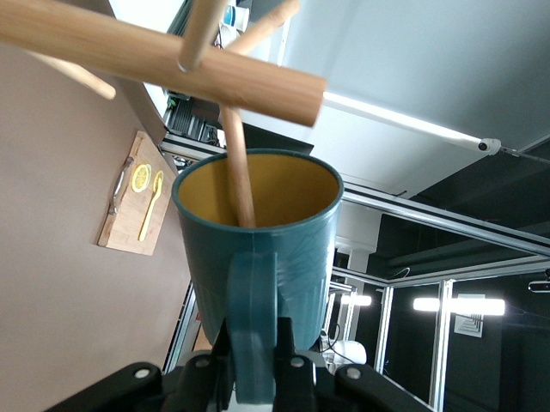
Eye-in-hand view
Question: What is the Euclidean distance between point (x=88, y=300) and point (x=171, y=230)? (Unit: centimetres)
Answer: Best guess: 51.2 cm.

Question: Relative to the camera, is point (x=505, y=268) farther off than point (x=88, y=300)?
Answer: yes

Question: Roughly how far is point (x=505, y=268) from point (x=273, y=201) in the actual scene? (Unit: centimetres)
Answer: 120.5 cm

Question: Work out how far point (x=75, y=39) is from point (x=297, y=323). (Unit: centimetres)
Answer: Around 16.0 cm.

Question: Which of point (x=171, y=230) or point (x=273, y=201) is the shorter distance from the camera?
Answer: That's point (x=273, y=201).

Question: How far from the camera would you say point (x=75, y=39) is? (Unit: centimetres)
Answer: About 14.7 cm.

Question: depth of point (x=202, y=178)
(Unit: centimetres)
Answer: Its depth is about 16.4 cm.

